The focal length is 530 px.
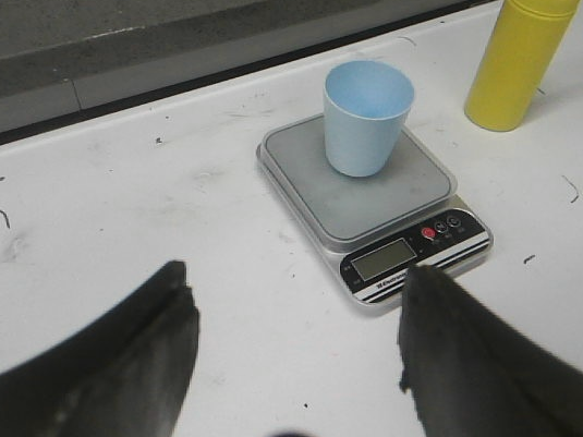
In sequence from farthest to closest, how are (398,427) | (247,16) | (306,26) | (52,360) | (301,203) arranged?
(306,26)
(247,16)
(301,203)
(398,427)
(52,360)

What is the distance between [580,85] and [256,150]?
1.362ft

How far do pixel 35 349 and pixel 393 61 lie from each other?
491 mm

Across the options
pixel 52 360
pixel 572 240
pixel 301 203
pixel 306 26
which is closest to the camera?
pixel 52 360

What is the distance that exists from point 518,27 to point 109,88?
0.41 meters

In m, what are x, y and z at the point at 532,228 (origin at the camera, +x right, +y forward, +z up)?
(0.225, 0.499, -0.009)

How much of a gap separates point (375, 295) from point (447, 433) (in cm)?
33.2

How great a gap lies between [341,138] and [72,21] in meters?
0.29

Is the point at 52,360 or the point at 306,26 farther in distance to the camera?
the point at 306,26

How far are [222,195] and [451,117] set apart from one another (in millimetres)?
274

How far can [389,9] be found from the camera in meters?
0.66

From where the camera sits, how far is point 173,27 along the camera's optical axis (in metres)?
0.52

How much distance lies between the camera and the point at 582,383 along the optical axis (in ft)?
0.24

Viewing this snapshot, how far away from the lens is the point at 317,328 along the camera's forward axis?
0.43 meters

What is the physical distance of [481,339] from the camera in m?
0.09

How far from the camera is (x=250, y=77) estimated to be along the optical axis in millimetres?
617

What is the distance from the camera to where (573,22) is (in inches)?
28.56

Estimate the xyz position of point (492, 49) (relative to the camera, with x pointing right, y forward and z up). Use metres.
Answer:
(0.202, 0.524, 0.170)

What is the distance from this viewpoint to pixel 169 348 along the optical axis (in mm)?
102

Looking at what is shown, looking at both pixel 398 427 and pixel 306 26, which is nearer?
pixel 398 427

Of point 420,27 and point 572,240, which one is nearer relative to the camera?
point 572,240

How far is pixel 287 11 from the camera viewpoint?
1.888 ft

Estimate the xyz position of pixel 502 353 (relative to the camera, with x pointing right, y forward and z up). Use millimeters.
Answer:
(32, 81, -20)
